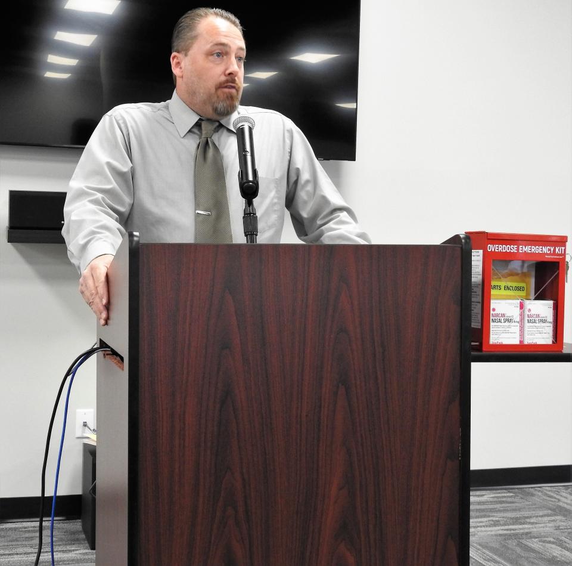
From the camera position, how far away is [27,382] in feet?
8.39

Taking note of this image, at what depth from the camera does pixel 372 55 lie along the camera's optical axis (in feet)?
9.39

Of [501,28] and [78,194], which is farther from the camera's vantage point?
[501,28]

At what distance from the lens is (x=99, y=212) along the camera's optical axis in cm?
144

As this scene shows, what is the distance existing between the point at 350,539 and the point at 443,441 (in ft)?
0.61

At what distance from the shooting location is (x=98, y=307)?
1.09m

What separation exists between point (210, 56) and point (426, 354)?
1138 mm

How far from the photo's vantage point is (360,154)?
287cm

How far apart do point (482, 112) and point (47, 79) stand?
1.82 metres

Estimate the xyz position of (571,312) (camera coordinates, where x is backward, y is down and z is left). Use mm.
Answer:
(-3150, 136, -1324)

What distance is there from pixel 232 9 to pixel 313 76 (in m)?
0.40

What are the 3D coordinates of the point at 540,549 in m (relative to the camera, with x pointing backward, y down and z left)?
(-2.30, 0.90, -0.86)

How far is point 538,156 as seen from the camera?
308 cm

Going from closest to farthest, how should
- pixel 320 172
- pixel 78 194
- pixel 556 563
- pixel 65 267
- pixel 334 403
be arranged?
1. pixel 334 403
2. pixel 78 194
3. pixel 320 172
4. pixel 556 563
5. pixel 65 267

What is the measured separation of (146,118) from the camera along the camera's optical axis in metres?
1.75

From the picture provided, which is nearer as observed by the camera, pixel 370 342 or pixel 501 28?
pixel 370 342

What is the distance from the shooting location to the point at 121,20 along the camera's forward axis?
2.49 metres

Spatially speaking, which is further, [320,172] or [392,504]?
[320,172]

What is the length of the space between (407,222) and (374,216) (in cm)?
16

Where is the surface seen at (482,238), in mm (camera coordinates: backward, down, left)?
(-1500, -99, -436)

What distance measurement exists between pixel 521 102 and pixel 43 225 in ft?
6.93

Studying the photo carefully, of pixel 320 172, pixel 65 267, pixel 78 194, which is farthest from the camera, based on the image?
pixel 65 267

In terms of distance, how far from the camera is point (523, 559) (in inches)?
86.9
